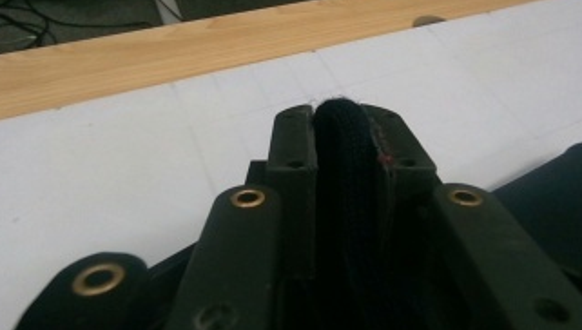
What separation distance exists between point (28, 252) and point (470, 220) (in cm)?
23.6

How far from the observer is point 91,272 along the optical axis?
6.5cm

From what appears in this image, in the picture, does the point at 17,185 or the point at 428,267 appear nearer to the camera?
the point at 428,267

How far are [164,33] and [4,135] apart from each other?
0.531 feet

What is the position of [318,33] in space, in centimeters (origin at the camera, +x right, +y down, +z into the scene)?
(2.7, -12.9, 38.5)

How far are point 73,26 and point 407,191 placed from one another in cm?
158.8

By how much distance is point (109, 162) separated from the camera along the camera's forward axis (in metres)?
0.261

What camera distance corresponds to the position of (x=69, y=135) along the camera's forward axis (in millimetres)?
272

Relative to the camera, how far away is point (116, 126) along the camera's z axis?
10.98 inches

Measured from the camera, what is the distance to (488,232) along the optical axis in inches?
2.53

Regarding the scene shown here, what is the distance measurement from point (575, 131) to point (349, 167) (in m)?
0.304

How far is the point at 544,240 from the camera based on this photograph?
21.7cm

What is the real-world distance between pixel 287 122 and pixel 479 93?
0.273 meters

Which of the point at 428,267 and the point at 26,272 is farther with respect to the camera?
the point at 26,272

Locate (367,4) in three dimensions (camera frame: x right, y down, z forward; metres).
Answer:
(0.083, -0.173, 0.420)

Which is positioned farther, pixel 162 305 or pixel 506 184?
pixel 506 184

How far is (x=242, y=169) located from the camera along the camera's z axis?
10.37 inches

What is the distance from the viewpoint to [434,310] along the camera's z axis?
7.5 cm

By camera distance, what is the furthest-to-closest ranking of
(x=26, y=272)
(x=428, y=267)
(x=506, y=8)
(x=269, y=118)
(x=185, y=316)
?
(x=506, y=8), (x=269, y=118), (x=26, y=272), (x=428, y=267), (x=185, y=316)

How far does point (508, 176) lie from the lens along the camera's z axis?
10.71 inches

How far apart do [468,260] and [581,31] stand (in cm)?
45.3

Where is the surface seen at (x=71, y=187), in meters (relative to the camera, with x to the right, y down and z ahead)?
(-0.134, 0.014, 0.248)

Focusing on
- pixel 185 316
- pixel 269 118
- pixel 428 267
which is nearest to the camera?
pixel 185 316
